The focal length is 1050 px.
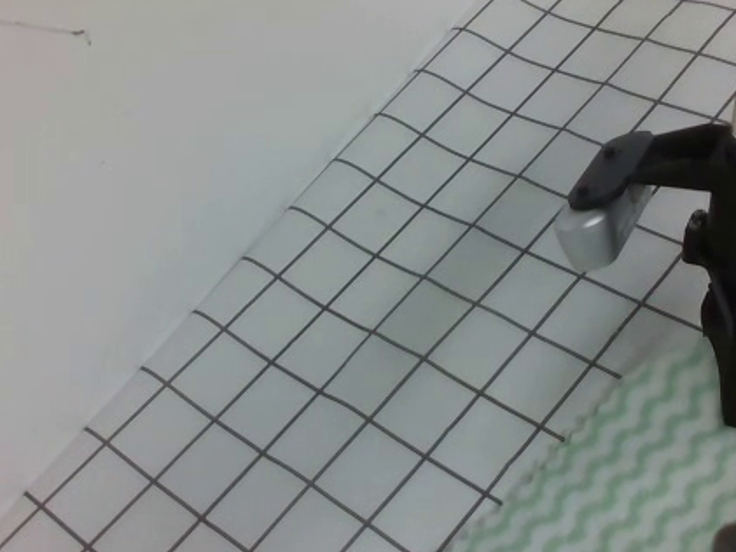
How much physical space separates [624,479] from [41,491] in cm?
32.6

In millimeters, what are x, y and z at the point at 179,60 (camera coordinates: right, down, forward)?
(-102, -116, 577)

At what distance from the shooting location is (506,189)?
2.302 feet

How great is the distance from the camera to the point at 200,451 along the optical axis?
0.60 meters

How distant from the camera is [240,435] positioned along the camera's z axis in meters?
0.61

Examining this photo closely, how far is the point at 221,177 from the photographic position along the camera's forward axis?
63.7 cm

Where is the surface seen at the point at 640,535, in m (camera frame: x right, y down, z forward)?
(0.135, 0.129, 0.518)

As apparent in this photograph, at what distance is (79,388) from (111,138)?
14.6cm

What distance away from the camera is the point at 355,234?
0.70 meters

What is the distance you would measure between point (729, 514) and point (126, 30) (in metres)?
0.38

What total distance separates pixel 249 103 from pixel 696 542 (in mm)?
351

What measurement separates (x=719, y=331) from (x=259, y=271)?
314 millimetres

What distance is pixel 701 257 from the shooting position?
48.5 centimetres

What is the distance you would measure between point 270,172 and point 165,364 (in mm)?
138

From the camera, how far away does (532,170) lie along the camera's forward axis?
2.326 feet

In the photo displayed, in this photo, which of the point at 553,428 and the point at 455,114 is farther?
the point at 455,114

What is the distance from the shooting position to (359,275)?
67.8cm

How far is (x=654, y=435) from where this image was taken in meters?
0.55

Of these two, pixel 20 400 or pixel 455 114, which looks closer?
pixel 20 400

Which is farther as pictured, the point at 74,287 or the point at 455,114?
the point at 455,114

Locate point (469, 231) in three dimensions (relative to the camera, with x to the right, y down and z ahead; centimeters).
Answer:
(6.5, -2.9, 68.3)
